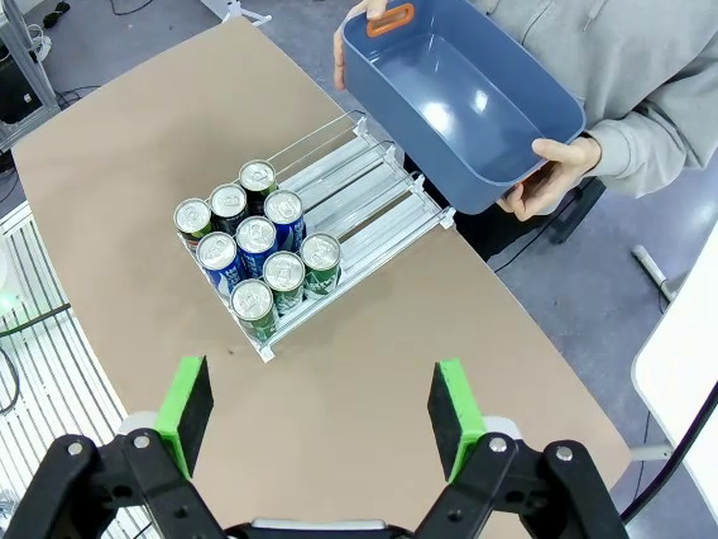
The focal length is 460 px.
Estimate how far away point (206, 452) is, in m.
0.597
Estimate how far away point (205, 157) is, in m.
0.787
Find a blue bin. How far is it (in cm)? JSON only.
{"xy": [455, 90], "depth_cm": 57.9}
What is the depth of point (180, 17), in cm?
214.5
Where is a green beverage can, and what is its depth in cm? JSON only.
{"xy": [253, 304], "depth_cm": 53.9}
